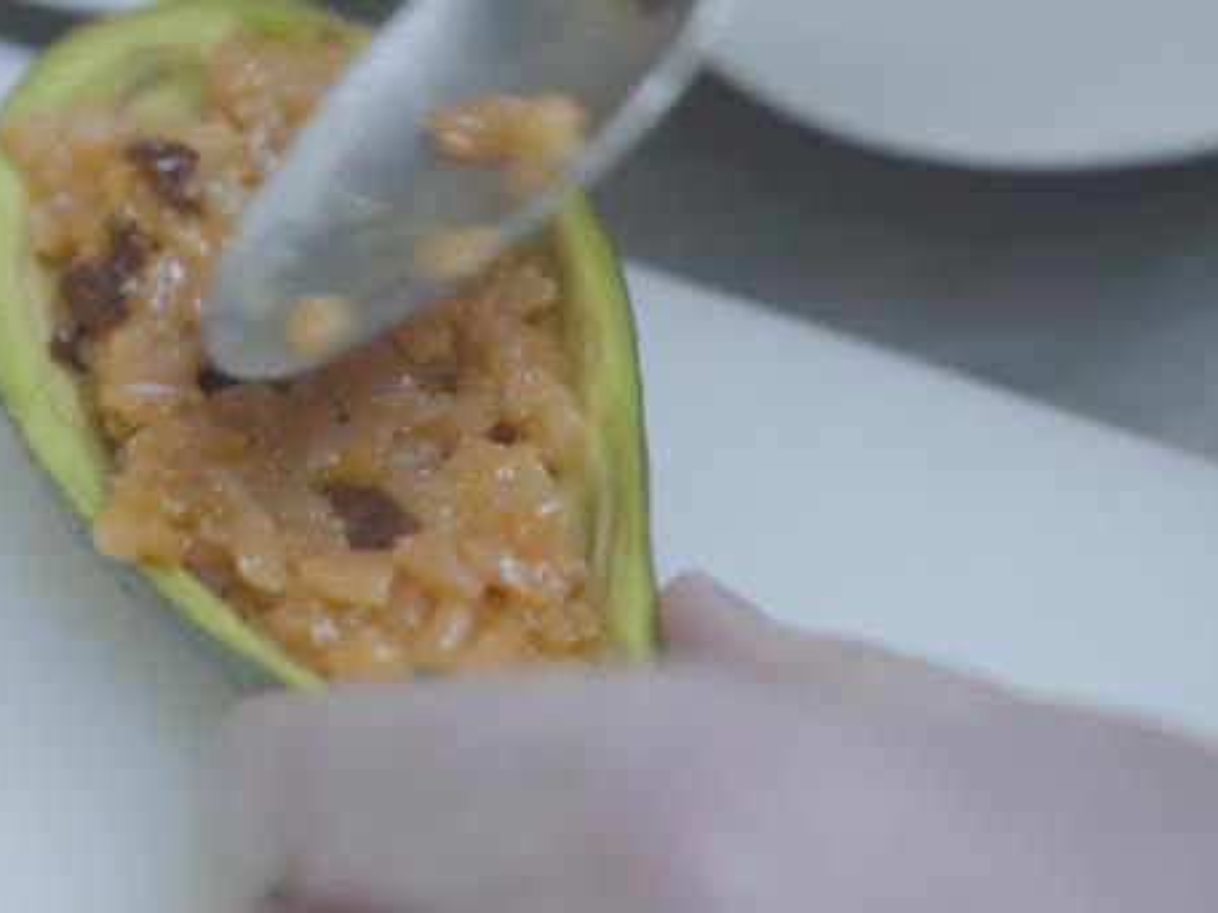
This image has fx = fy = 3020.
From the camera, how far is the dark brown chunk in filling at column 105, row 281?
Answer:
32.4 cm, roughly.
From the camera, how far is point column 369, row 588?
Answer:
30.8 cm, roughly.
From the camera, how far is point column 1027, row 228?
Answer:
39.0 cm, roughly.
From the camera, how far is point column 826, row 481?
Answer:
36.2 cm, roughly.
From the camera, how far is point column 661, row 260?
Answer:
38.7 cm, roughly.
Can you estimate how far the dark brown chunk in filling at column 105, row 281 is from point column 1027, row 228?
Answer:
Somewhere around 13.1 cm.
